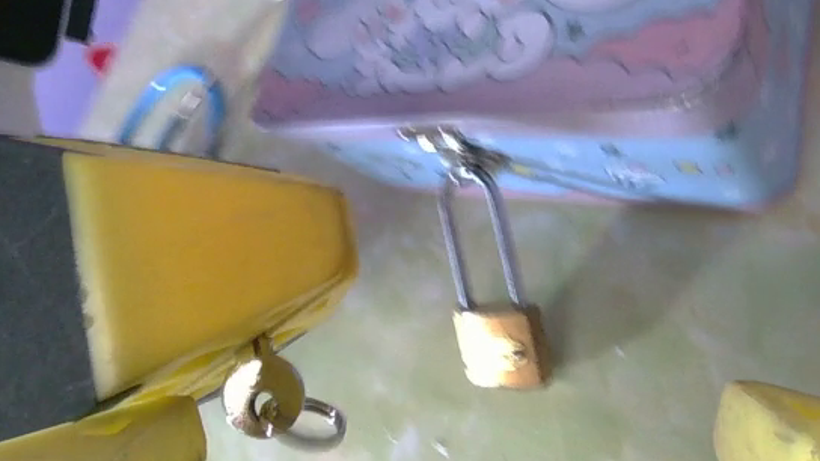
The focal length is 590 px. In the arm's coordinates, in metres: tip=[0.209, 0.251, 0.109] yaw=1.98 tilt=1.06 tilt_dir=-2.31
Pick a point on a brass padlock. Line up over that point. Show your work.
Brass padlock: at (501, 338)
Spot straight below the gripper: (670, 446)
Error right in the image ≈ -0.041 m
Error up in the image ≈ 0.034 m
Image right, in the arm's axes = (cos(yaw), sin(yaw)) = (cos(1.98), sin(1.98)) = (-0.398, 0.917)
Image up, in the arm's axes = (-sin(yaw), cos(yaw)) = (-0.917, -0.398)
Move = error right × image right + error up × image up = -0.041 × (-0.398, 0.917) + 0.034 × (-0.917, -0.398) = (-0.015, -0.051) m
Target = tip + move = (0.209, 0.251) + (-0.015, -0.051) = (0.194, 0.200) m
Distance to move = √((-0.015)² + (-0.051)²) = 0.053 m
Already lined up (within 0.02 m)? 0.053 ≥ 0.02, so no
